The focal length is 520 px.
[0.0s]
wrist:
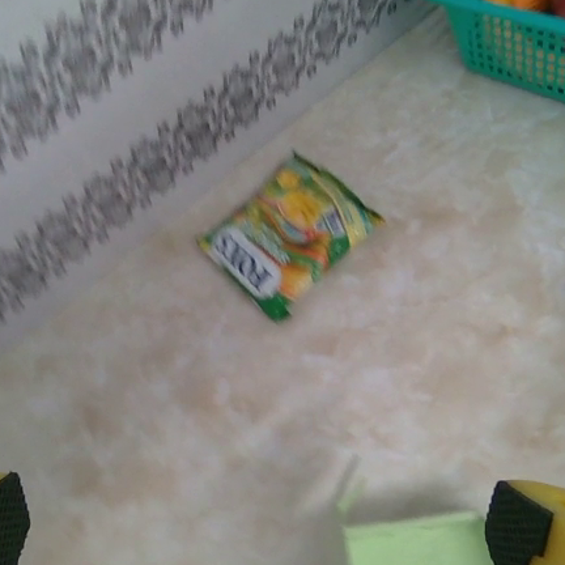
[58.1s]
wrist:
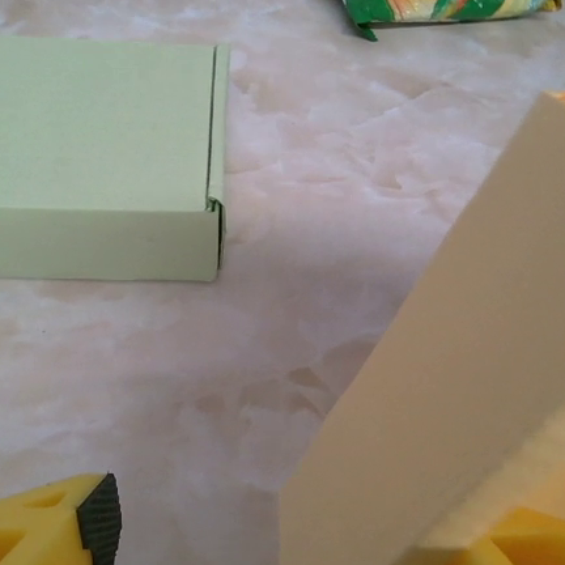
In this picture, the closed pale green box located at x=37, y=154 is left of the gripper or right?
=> left
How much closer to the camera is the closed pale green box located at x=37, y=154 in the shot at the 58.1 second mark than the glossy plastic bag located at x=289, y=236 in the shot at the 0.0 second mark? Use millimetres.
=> 306 mm
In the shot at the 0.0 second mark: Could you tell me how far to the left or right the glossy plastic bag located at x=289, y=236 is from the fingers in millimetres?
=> 33 mm right
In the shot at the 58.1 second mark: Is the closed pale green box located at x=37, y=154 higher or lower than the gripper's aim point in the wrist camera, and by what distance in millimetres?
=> 42 mm up
